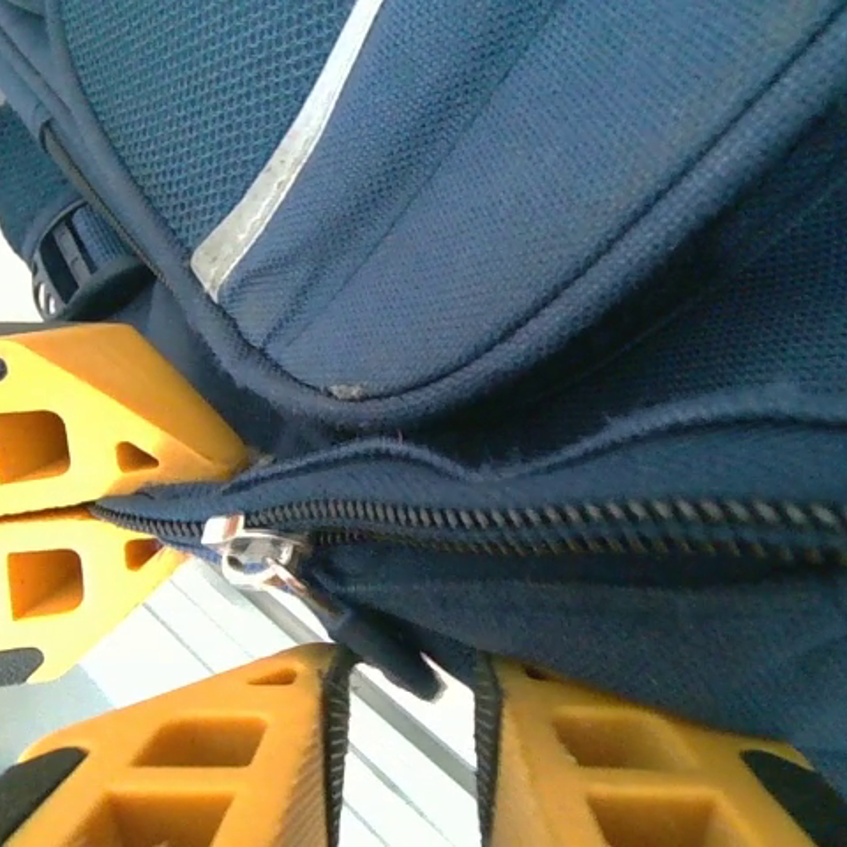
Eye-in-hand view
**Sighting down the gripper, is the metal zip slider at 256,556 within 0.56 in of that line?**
no

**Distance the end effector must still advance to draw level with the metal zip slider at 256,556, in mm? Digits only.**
10

